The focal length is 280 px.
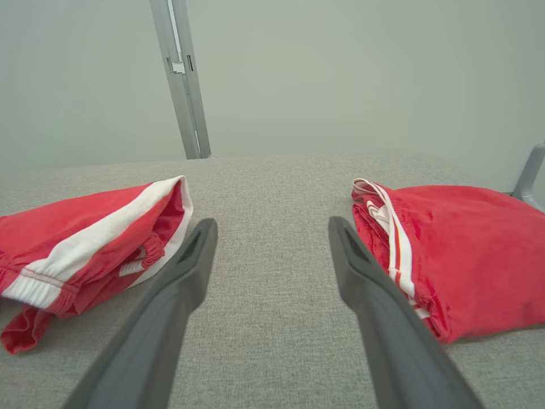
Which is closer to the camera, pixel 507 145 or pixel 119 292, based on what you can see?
pixel 119 292

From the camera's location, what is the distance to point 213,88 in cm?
71.3

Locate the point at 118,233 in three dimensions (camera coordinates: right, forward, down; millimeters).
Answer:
(-105, 185, 20)

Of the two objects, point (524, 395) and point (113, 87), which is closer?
point (524, 395)

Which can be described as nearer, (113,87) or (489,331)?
(489,331)

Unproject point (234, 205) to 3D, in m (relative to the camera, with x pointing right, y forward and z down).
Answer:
(-0.045, 0.332, 0.001)

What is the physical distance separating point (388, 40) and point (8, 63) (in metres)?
0.941

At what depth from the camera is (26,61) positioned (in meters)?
0.649

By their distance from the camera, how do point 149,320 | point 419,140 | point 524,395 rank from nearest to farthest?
point 149,320, point 524,395, point 419,140

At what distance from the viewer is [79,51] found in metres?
0.645

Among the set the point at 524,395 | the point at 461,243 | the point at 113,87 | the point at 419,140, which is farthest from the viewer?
the point at 419,140

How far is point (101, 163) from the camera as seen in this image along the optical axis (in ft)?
2.633

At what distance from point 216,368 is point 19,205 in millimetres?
367

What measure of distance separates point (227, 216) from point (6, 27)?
0.790 m

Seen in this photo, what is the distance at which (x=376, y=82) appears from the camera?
0.711 metres

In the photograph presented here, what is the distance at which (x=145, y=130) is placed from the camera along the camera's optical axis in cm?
75.6

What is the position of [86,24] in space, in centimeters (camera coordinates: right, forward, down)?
(-43.3, 61.4, -42.1)

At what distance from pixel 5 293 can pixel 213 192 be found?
0.782 feet

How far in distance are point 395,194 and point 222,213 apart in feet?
0.623

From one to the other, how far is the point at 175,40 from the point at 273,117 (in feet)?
0.989

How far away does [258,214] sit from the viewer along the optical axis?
315mm

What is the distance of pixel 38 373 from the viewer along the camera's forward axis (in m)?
0.181

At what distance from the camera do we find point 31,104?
2.320 ft
